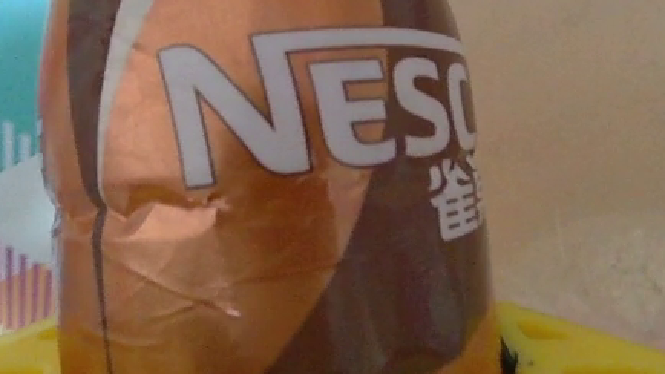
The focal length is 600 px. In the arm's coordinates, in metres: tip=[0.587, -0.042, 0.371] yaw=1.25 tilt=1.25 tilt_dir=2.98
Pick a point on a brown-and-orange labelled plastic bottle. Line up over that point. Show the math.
Brown-and-orange labelled plastic bottle: pixel (270, 120)
Where the gripper would land: (302, 333)
Gap right in the image: about 0.016 m, after correcting for the viewing angle (in raw pixels, the point is left of the landing spot)
Gap up in the image: about 0.001 m
Image right, in the arm's axes = (cos(yaw), sin(yaw)) = (cos(1.25), sin(1.25)) = (0.315, 0.949)
Image up, in the arm's axes = (-sin(yaw), cos(yaw)) = (-0.949, 0.315)
Move = gap right * image right + gap up * image up = 0.016 * (0.315, 0.949) + 0.001 * (-0.949, 0.315) = (0.004, 0.015) m
New position = tip + move = (0.587, -0.042) + (0.004, 0.015) = (0.591, -0.027) m
Distance to move = sqrt(0.004^2 + 0.015^2) = 0.016 m
Already lined up (within 0.02 m)? 0.016 < 0.02, so yes
